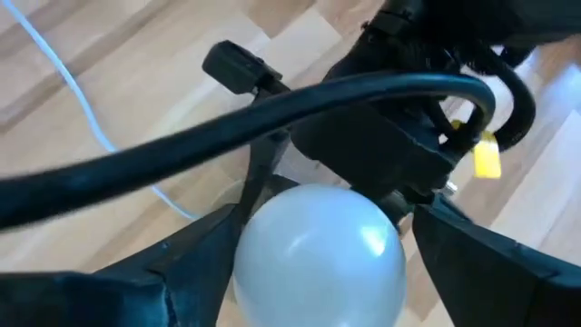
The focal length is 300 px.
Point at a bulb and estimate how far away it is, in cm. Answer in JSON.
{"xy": [320, 262], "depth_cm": 8.3}
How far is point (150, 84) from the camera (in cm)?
23.5
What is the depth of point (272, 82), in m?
0.175
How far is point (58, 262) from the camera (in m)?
0.203
